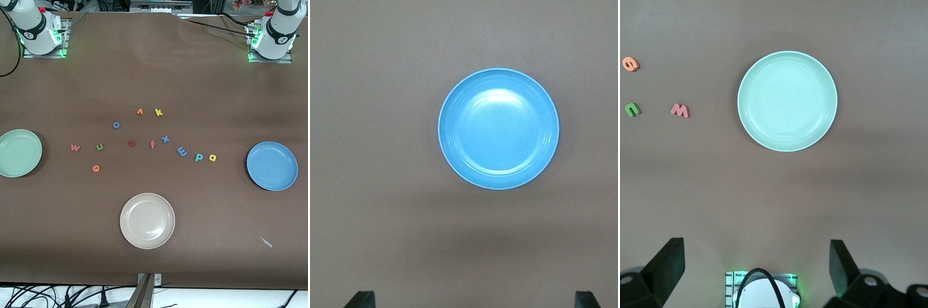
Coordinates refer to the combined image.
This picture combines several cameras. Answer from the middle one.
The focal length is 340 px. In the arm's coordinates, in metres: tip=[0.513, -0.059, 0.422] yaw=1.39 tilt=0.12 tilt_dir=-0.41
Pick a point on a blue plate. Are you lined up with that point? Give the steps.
Blue plate: at (498, 129)
Going straight down, the gripper lands at: (497, 156)
Gap right in the picture ~ 0.002 m
Gap up in the picture ~ 0.045 m
Picture right, in the arm's axes = (cos(yaw), sin(yaw)) = (cos(1.39), sin(1.39)) = (0.180, 0.984)
Picture up, in the arm's axes = (-sin(yaw), cos(yaw)) = (-0.984, 0.180)
Move = gap right * picture right + gap up * picture up = 0.002 * (0.180, 0.984) + 0.045 * (-0.984, 0.180) = (-0.044, 0.010) m
Target = tip + move = (0.513, -0.059) + (-0.044, 0.010) = (0.469, -0.049) m
Length of the move = sqrt((-0.044)**2 + 0.010**2) = 0.045 m
Lined up (within 0.02 m)? 0.045 >= 0.02, so no
